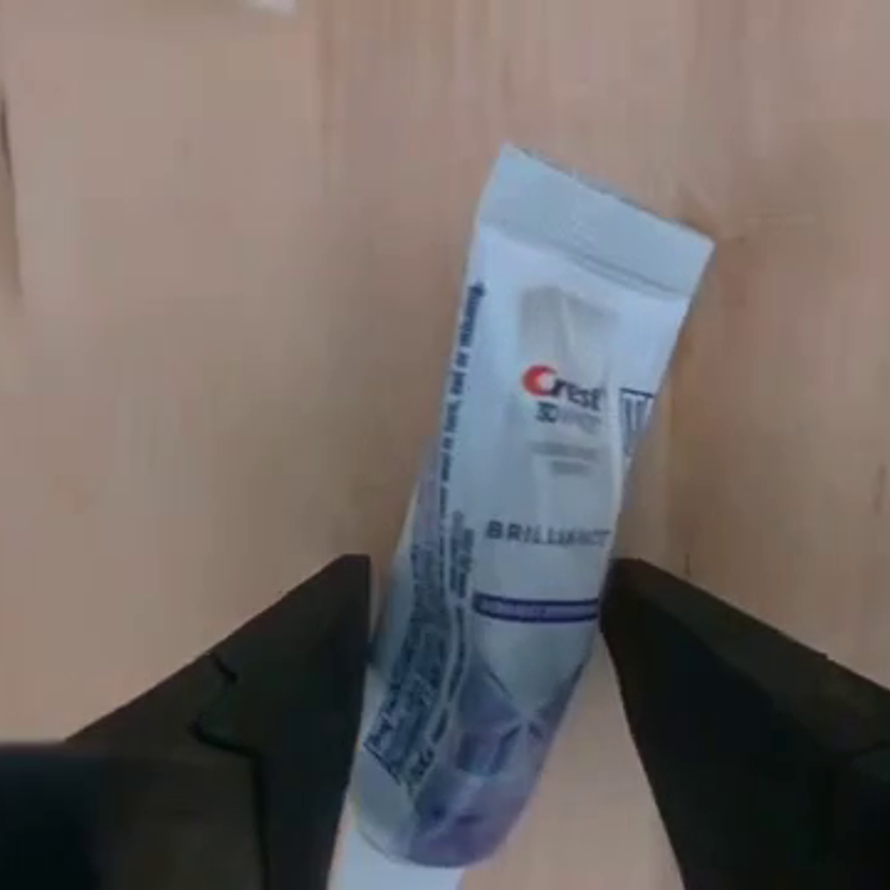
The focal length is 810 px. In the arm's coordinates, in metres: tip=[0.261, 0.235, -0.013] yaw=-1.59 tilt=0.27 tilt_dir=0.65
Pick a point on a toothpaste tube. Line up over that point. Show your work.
Toothpaste tube: pixel (584, 270)
Going straight down, the gripper lands at: (513, 586)
Gap right in the image ≈ 0.008 m
Gap up in the image ≈ 0.040 m
Image right, in the arm's axes = (cos(yaw), sin(yaw)) = (cos(-1.59), sin(-1.59)) = (-0.019, -1.000)
Image up, in the arm's axes = (-sin(yaw), cos(yaw)) = (1.000, -0.019)
Move = gap right * image right + gap up * image up = 0.008 * (-0.019, -1.000) + 0.040 * (1.000, -0.019) = (0.040, -0.009) m
Target = tip + move = (0.261, 0.235) + (0.040, -0.009) = (0.301, 0.226) m
Distance to move = sqrt(0.040^2 + (-0.009)^2) = 0.041 m
Lined up before moving (within 0.02 m)? 0.041 >= 0.02, so no
